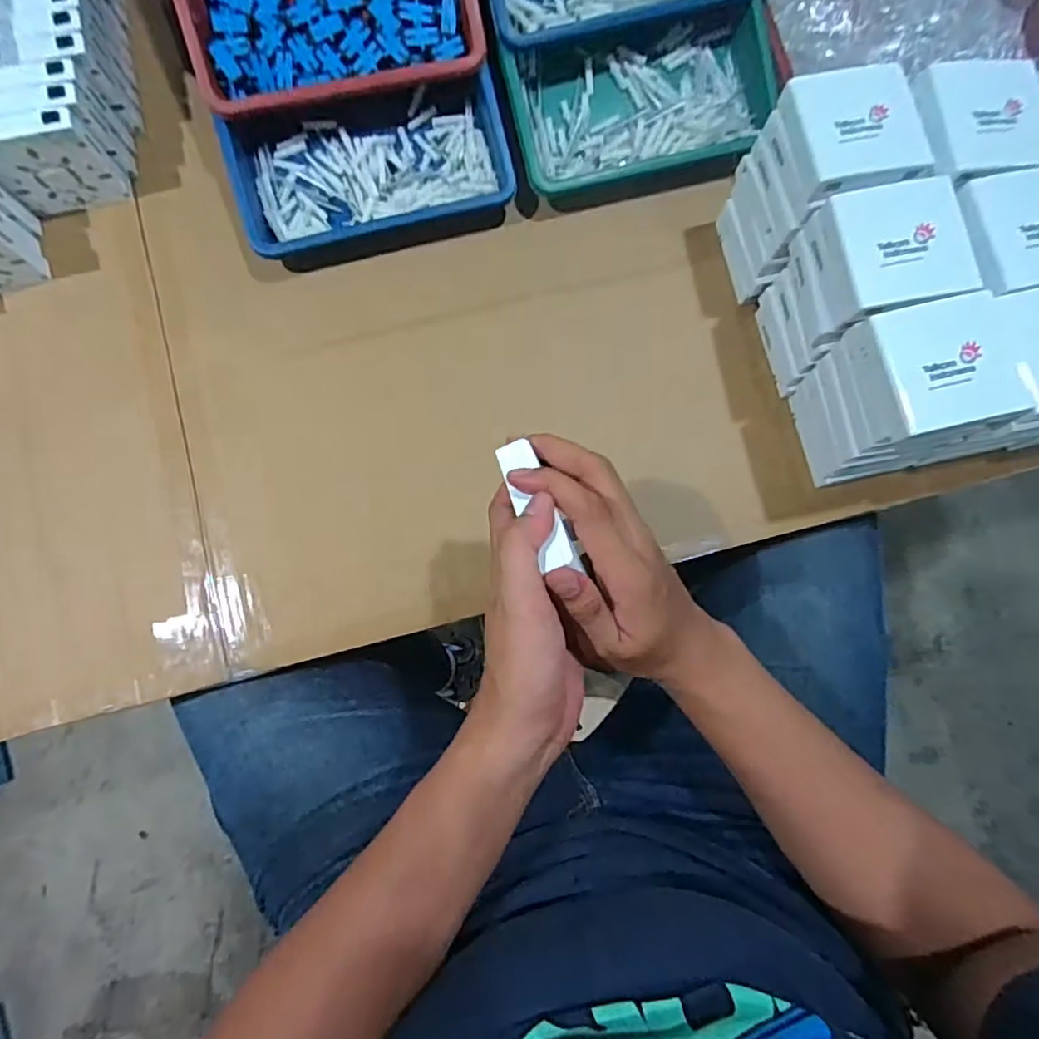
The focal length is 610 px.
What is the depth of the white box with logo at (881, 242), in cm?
42.8
